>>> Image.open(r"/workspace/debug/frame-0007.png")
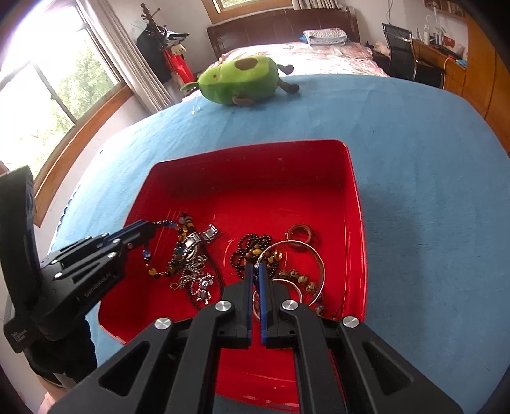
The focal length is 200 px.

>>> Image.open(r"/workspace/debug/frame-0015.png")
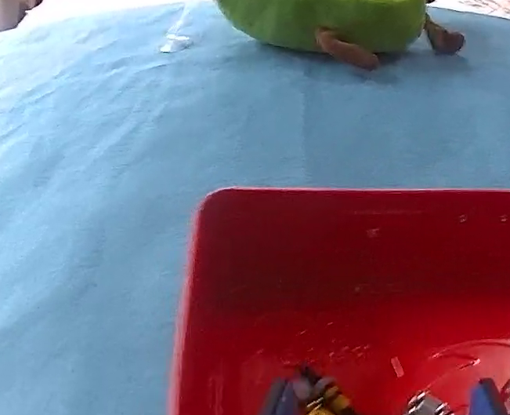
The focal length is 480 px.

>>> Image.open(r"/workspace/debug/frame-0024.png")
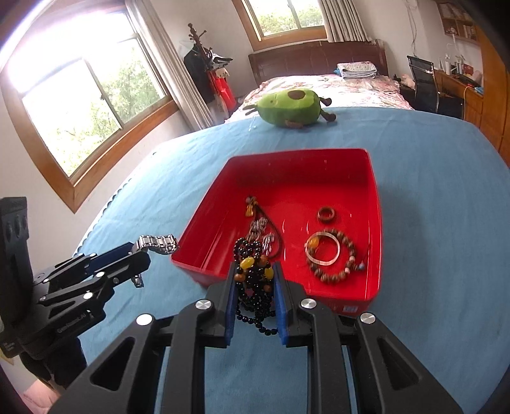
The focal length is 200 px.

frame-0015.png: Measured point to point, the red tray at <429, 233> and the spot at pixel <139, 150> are 0.203m apart.
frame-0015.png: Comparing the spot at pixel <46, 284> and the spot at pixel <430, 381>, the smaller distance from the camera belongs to the spot at pixel <430, 381>.
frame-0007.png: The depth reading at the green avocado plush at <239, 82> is 0.327m.
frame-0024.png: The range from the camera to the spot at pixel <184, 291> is 0.280m.
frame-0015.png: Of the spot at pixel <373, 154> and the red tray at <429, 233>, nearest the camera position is the red tray at <429, 233>.
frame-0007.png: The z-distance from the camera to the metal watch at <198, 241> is 0.221m.
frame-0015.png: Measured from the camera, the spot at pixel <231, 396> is 0.199m away.
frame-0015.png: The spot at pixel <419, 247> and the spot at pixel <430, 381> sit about 0.062m from each other.
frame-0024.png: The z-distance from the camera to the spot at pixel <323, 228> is 0.275m.
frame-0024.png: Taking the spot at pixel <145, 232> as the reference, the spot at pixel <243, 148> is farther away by 0.094m.
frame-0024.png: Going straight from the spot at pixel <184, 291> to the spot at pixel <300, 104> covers 0.502m.
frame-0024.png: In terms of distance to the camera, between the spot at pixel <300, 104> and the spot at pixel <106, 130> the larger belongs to the spot at pixel <106, 130>.
